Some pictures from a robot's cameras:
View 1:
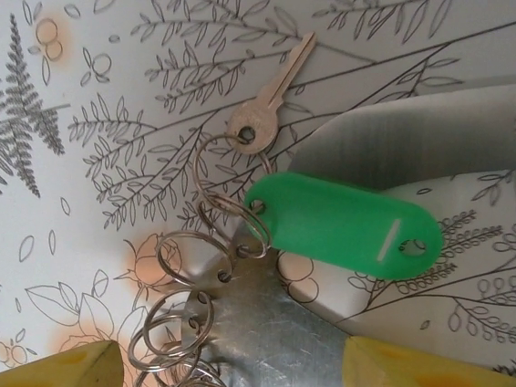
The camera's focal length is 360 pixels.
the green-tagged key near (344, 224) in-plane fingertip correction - 0.03 m right, 0.03 m up
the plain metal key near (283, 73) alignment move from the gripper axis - 0.01 m right, 0.07 m up
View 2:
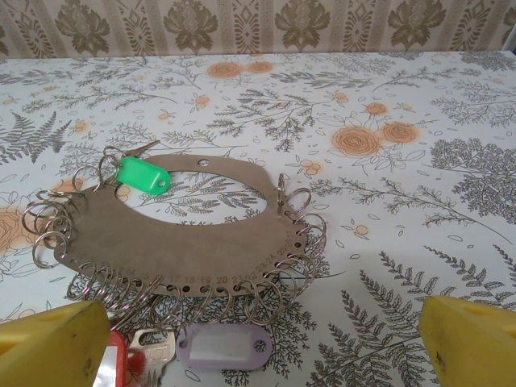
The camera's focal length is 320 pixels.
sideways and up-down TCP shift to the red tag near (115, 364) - 0.07 m left, 0.07 m down
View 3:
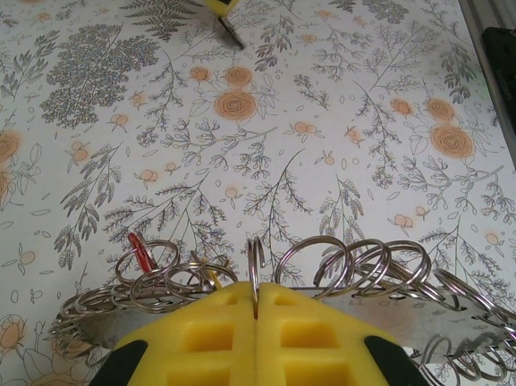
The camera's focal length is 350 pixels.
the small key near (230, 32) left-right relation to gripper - Left
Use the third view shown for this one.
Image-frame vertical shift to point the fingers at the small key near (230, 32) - Up
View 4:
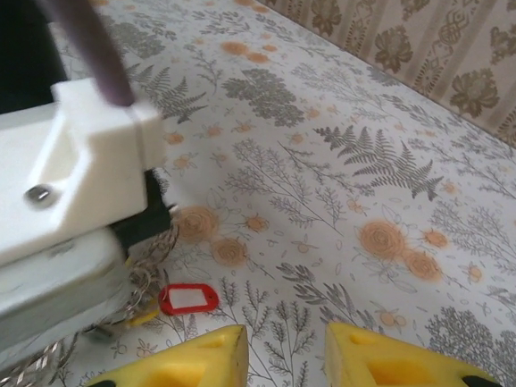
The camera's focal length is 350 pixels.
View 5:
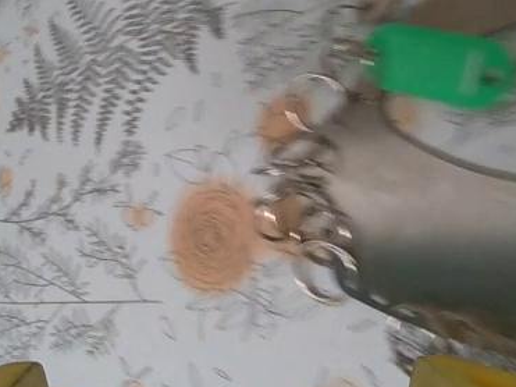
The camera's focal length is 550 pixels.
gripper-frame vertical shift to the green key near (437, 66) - 0.03 m up
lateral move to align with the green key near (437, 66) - 0.07 m right
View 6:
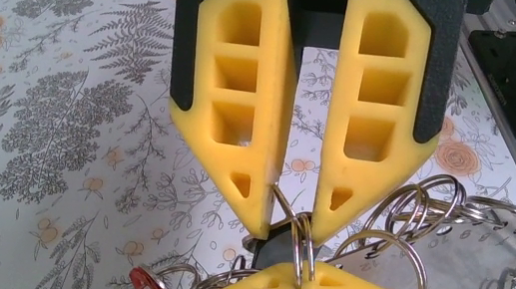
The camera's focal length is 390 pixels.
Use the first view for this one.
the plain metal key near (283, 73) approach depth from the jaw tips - 0.03 m
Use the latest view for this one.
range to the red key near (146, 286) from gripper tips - 0.19 m
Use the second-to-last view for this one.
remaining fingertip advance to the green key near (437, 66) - 0.10 m
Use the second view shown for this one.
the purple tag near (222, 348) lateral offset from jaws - 0.02 m left
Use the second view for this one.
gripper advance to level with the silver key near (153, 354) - 0.04 m
